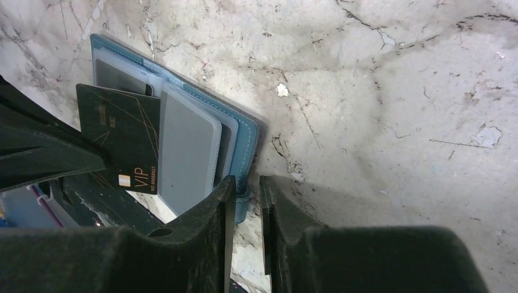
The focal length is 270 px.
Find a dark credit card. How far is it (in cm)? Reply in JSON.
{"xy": [119, 114], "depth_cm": 17.6}
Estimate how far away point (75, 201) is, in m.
0.342
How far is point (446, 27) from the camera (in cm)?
8.9
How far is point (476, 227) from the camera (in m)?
0.101
